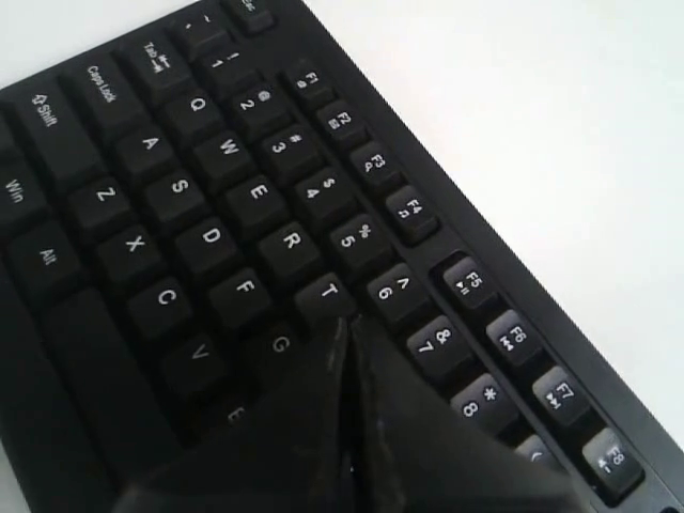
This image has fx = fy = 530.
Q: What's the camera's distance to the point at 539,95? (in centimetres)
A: About 20.6 centimetres.
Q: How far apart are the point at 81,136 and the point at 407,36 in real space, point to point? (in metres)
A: Best guess: 0.127 metres.
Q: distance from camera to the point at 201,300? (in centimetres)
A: I'd estimate 14.7 centimetres.
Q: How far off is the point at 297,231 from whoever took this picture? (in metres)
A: Close to 0.155 metres.
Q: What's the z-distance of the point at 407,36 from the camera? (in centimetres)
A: That's 21.2 centimetres.
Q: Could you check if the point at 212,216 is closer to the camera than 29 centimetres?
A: Yes
